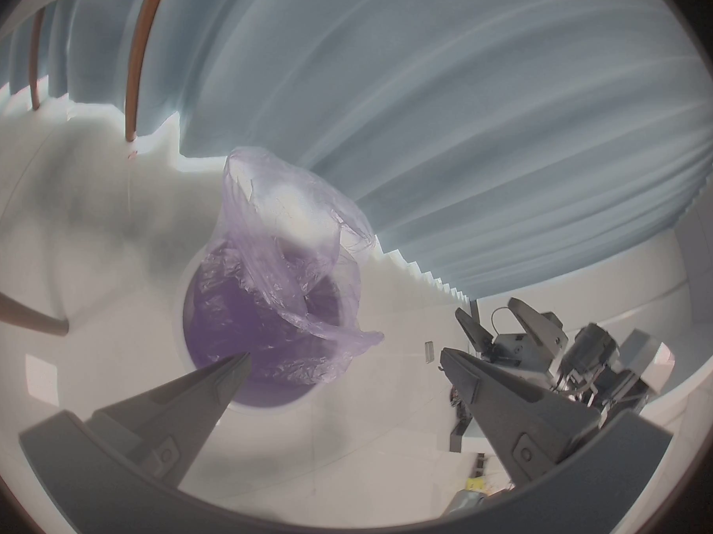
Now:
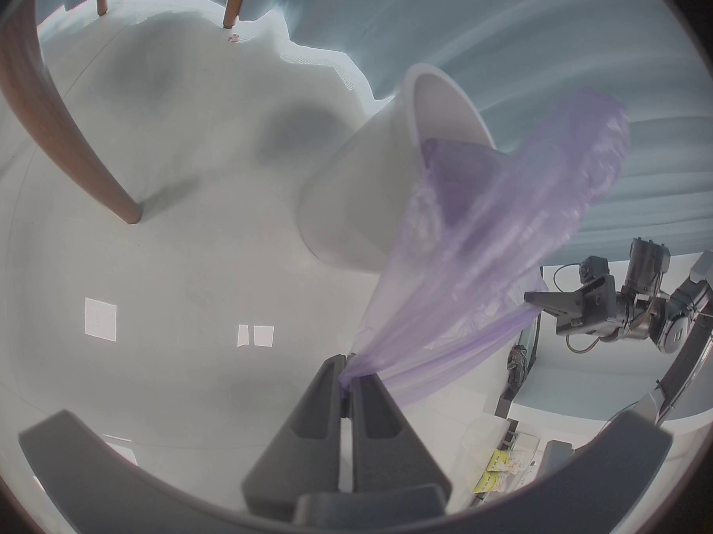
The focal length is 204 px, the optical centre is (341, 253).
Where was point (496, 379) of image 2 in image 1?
[443, 417]
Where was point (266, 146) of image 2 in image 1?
[160, 261]
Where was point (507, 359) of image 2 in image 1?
[448, 397]
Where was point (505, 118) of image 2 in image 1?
[392, 194]
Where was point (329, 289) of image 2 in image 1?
hidden
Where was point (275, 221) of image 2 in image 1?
[169, 326]
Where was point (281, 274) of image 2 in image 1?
[176, 369]
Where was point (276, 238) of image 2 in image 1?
[170, 340]
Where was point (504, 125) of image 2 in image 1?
[391, 201]
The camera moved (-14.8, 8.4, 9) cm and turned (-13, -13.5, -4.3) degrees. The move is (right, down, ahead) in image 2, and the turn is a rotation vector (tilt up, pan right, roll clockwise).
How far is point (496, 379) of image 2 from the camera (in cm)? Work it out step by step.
In image 1: (443, 417)
Lens distortion: too large to triangulate
Depth ~ 89.8 cm
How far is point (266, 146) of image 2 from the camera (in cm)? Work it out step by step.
In image 1: (160, 261)
Lens distortion: too large to triangulate
Depth ~ 29.4 cm
